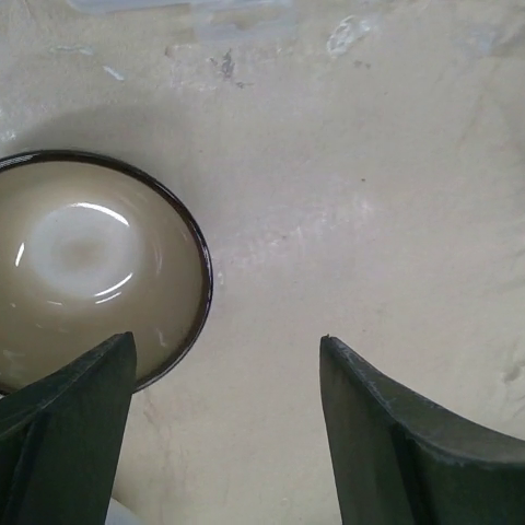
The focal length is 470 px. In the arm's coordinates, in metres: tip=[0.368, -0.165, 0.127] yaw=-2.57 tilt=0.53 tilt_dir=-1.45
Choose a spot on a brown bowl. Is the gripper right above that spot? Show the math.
Brown bowl: pixel (61, 261)
Going straight down, the gripper lands at: (198, 275)
Offset right in the image: about -0.061 m
Offset up in the image: about -0.010 m (measured parallel to the ground, though from here the point appears above the landing spot)
Image right, in the arm's axes = (cos(yaw), sin(yaw)) = (cos(-2.57), sin(-2.57)) = (-0.841, -0.541)
Image up, in the arm's axes = (-sin(yaw), cos(yaw)) = (0.541, -0.841)
Move = offset right * image right + offset up * image up = -0.061 * (-0.841, -0.541) + (-0.010) * (0.541, -0.841) = (0.046, 0.041) m
Target = tip + move = (0.368, -0.165) + (0.046, 0.041) = (0.414, -0.124) m
Length of the move = sqrt(0.046^2 + 0.041^2) = 0.062 m
Lined up (within 0.02 m)? 0.062 >= 0.02, so no
